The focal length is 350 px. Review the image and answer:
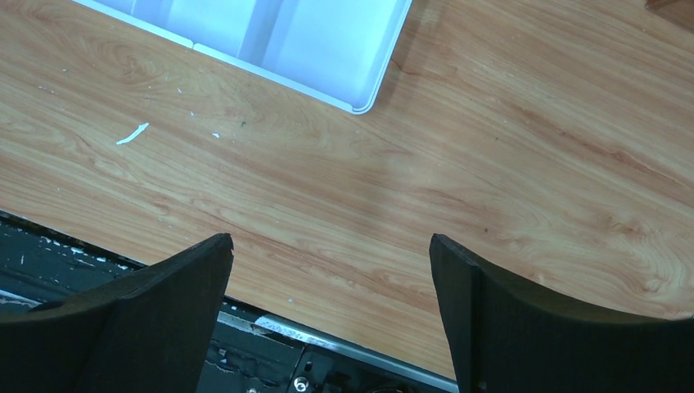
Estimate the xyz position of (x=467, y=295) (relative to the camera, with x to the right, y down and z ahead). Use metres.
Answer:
(0.037, 0.030, 0.104)

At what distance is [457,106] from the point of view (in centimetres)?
29.7

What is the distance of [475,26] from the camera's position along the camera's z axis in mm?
285

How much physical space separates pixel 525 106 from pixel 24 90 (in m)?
0.422

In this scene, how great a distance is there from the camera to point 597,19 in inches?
11.20

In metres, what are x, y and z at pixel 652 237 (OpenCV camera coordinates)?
(0.285, 0.040, 0.321)

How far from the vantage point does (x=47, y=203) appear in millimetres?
310

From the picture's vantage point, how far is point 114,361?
7.3cm

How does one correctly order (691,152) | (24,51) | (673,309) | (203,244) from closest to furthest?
(203,244) < (24,51) < (691,152) < (673,309)

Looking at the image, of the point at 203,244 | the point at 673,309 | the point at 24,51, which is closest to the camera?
the point at 203,244

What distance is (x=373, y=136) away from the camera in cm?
30.1

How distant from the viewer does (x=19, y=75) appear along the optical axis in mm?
289

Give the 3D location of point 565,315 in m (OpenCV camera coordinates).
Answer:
(0.040, 0.022, 0.063)

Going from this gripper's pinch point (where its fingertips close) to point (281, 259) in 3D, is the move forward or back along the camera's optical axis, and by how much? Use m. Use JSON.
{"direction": "forward", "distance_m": 0.173}

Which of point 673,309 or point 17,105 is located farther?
point 673,309

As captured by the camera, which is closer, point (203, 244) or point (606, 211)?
point (203, 244)

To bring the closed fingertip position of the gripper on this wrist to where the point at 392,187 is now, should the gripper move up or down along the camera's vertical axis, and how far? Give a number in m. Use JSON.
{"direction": "up", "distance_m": 0.026}

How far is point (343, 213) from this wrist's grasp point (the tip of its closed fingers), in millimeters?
165

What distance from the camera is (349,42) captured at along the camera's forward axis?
284 millimetres

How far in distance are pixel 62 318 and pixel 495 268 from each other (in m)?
0.104

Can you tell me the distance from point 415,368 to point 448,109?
0.249 meters

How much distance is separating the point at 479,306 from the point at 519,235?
0.256m

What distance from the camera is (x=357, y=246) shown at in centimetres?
32.0

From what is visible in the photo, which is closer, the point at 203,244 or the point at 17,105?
the point at 203,244

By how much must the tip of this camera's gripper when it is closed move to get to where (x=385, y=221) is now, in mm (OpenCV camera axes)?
(43, 5, 167)

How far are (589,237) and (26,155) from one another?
507 mm

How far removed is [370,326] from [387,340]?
2.3cm
